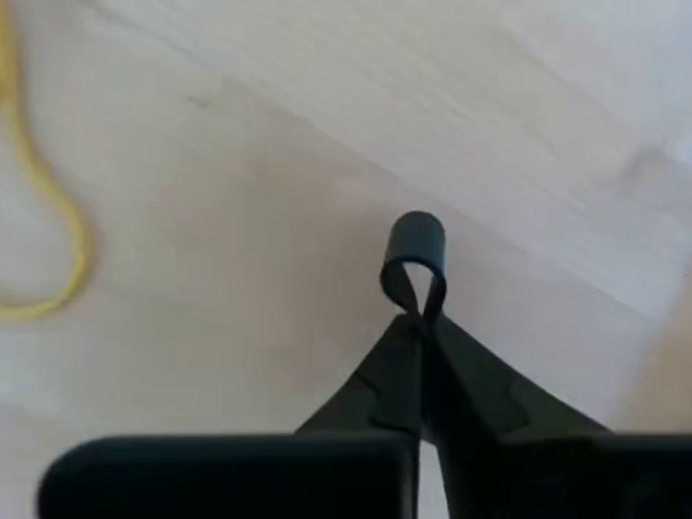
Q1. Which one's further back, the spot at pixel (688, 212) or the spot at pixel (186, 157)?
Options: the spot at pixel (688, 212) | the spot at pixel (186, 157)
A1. the spot at pixel (688, 212)

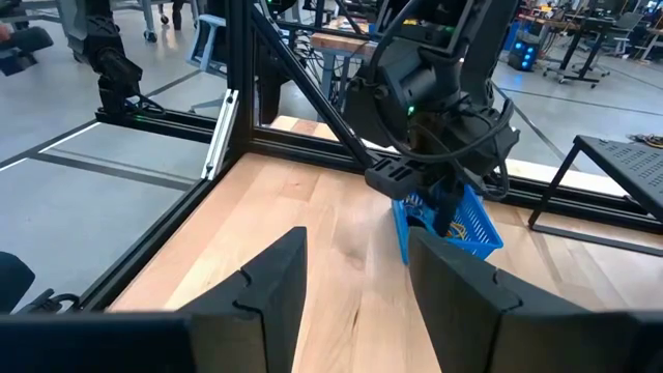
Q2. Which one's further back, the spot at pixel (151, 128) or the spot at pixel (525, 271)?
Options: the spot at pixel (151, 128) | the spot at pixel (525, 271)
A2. the spot at pixel (151, 128)

